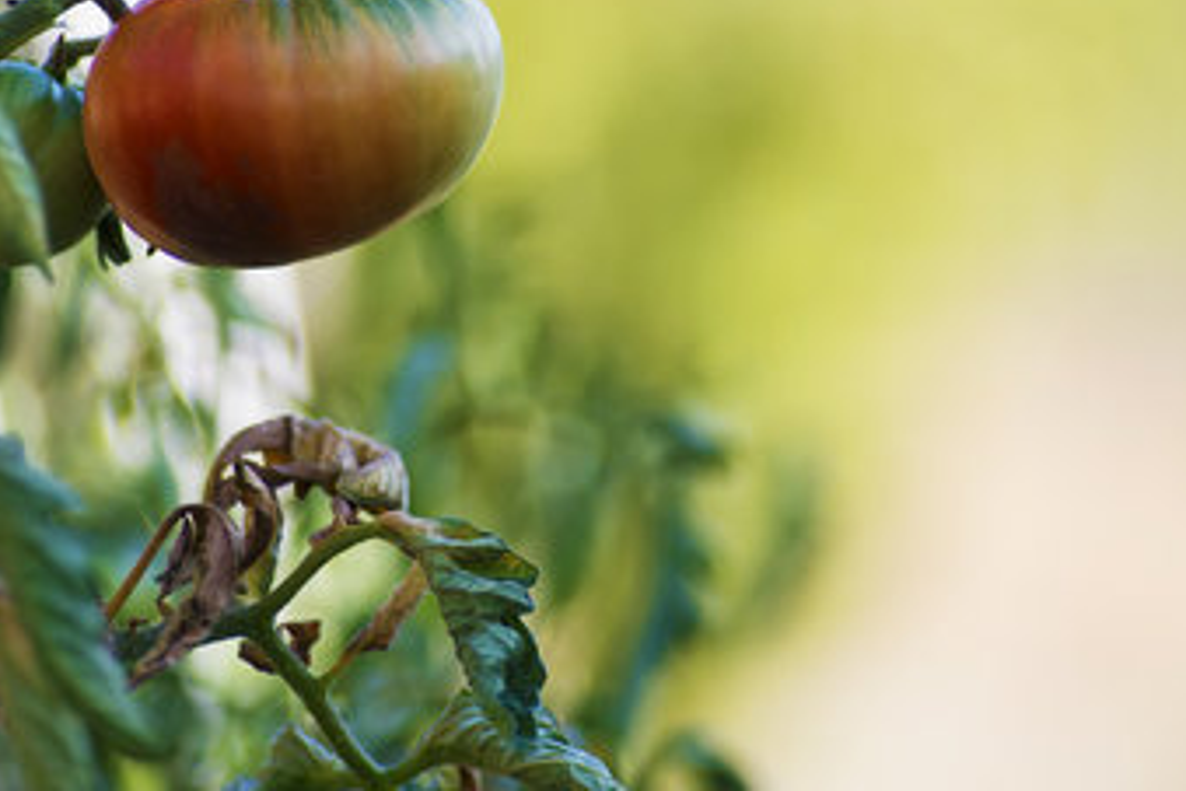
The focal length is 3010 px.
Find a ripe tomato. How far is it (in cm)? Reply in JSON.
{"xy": [288, 110], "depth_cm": 61.8}
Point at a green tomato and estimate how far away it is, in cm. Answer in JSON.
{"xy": [47, 162], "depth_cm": 65.4}
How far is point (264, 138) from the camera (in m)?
0.62
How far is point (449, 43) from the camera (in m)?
0.63
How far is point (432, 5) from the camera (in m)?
0.63
